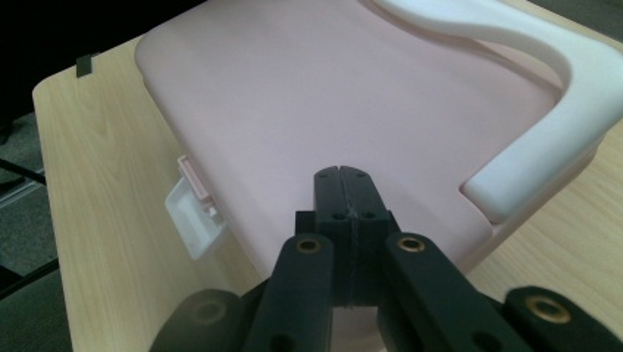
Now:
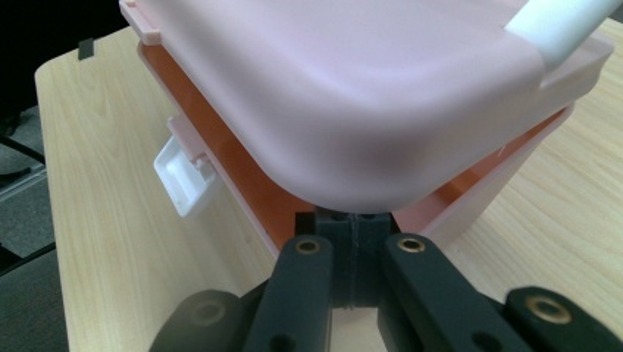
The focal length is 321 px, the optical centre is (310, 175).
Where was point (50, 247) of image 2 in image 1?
[51, 265]
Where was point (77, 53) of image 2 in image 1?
[74, 70]
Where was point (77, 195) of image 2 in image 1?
[80, 220]
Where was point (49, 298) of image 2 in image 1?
[52, 322]
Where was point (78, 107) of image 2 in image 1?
[78, 127]
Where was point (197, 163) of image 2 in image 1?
[210, 211]
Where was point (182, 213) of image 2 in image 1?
[195, 256]
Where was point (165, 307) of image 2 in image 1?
hidden
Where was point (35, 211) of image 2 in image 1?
[31, 221]
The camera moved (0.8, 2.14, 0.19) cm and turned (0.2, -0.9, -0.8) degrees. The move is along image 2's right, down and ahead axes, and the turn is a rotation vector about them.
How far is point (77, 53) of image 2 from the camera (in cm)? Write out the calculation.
Same point in image 1: (74, 70)
Lens distortion: small
Corrected for the turn = (74, 70) rotated by (-0.2, 0.9, 0.8) degrees = (83, 69)
Disparity in y = 69 − 53 = 16 px
Pixels from centre = 69 − 175 = -106 px
Depth = (focal length × move down − pixels from centre × move ahead) ÷ disparity = (321 × 2.14 − (-106) × 0.19) ÷ 16 = (686.94 − (-20.14)) ÷ 16 = 707.08 ÷ 16 = 44.2 cm
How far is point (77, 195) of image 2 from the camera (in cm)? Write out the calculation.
Same point in image 1: (80, 220)
Lens distortion: small
Corrected for the turn = (80, 220) rotated by (-0.2, 0.9, 0.8) degrees = (87, 217)
Disparity in y = 217 − 195 = 22 px
Pixels from centre = 217 − 175 = 42 px
Depth = (focal length × move down − pixels from centre × move ahead) ÷ disparity = (321 × 2.14 − 42 × 0.19) ÷ 22 = (686.94 − 7.98) ÷ 22 = 678.96 ÷ 22 = 30.9 cm
